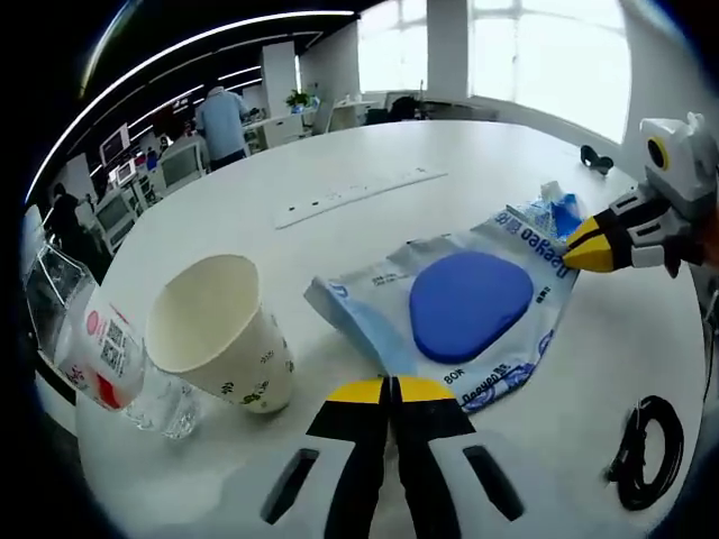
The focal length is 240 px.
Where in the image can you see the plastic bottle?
(96,348)

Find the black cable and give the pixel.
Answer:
[642,451]

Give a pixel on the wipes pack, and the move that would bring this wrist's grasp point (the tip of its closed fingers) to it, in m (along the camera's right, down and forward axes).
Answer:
(472,309), offset (0.064, -0.028, 0.029)

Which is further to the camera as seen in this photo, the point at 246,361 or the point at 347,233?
the point at 347,233

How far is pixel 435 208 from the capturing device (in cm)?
28.6

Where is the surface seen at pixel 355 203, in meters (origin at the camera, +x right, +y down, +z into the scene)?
(-0.036, -0.096, 0.301)

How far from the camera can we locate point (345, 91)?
356.2cm

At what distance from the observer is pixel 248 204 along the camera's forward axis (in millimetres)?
335

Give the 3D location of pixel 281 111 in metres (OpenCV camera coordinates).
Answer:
(-2.211, -3.605, 3.920)

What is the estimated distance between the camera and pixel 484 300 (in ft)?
0.519

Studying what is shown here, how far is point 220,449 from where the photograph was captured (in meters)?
0.096

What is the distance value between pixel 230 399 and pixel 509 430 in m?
0.155

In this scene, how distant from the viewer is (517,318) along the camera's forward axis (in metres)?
0.150

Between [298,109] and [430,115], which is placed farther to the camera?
[298,109]

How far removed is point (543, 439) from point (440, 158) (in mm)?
493

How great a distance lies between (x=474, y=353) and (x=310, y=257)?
0.171 meters

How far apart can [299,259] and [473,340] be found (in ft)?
0.569

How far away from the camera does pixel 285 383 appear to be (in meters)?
0.116

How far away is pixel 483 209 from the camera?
0.286 metres

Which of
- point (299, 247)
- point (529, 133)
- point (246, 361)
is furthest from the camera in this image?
point (529, 133)
